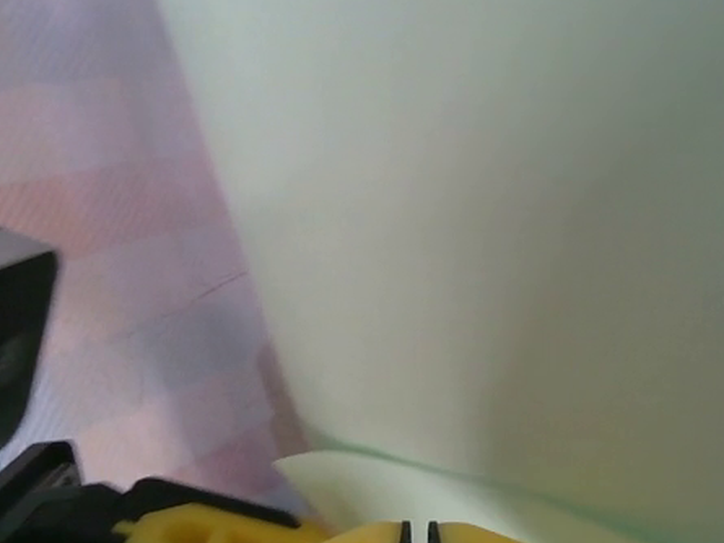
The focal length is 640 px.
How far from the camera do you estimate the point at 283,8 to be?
0.333ft

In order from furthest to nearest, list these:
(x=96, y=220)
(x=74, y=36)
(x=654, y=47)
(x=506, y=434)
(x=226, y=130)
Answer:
(x=96, y=220), (x=74, y=36), (x=226, y=130), (x=506, y=434), (x=654, y=47)

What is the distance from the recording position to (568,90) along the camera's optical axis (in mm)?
70

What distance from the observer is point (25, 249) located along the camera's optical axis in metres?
0.11

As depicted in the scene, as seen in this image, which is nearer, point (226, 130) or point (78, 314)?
point (226, 130)

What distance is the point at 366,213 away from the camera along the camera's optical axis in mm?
101

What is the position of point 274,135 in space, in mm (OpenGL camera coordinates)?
(-15, 23, -114)

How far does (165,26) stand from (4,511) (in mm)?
112

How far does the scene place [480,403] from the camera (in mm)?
95

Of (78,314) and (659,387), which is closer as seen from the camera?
(659,387)

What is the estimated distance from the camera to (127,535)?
0.13 metres

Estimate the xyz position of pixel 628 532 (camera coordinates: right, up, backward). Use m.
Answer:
(0.036, -0.035, -0.081)

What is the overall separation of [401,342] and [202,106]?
6.2cm

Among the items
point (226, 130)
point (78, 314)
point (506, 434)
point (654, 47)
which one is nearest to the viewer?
point (654, 47)

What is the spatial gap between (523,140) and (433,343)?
0.04 metres

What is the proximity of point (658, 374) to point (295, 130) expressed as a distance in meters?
0.07

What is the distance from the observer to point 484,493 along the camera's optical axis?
100 millimetres

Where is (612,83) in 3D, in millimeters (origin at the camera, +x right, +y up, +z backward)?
(26, 20, -66)

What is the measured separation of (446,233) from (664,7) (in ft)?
0.13

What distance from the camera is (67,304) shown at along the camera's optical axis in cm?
24.7

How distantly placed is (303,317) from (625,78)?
7.7 centimetres

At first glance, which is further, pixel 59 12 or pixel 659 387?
pixel 59 12

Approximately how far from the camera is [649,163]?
65 millimetres
